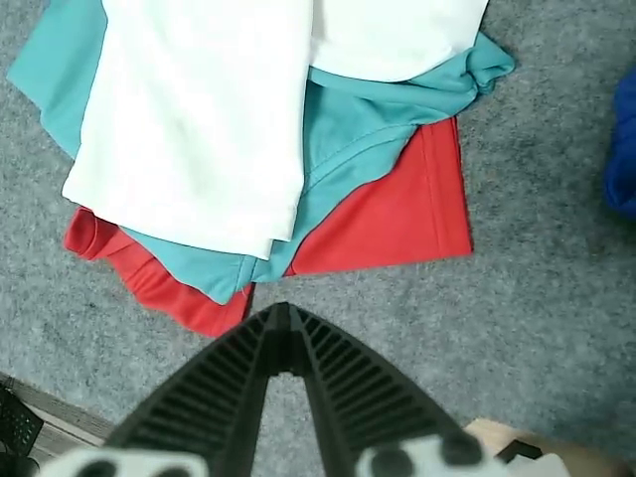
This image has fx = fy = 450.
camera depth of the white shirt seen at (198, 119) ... 255 mm
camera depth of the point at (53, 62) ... 298 mm
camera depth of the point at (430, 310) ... 260 mm
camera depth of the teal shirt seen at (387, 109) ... 247 mm
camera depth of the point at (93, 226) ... 298 mm
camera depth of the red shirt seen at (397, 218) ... 261 mm
